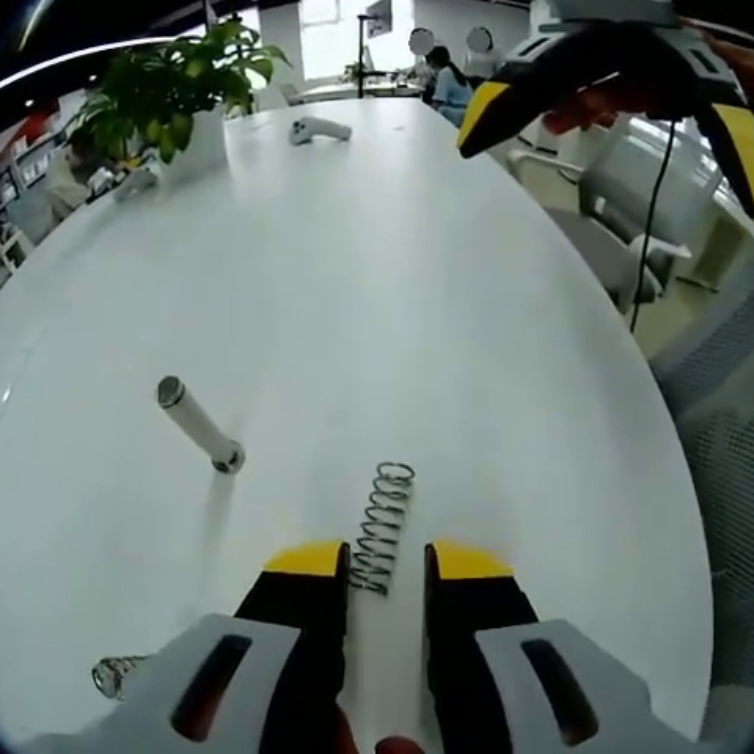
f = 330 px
Going left to right through the image, is the loose spring at (382,525) the first of the loose spring at (382,525) and the bare metal pin at (197,424) you would count?
Answer:
No
Which way would a fan aimed from the bare metal pin at (197,424) at the loose spring at (382,525) push the air, left or right as seen by the camera?
Answer:
Right
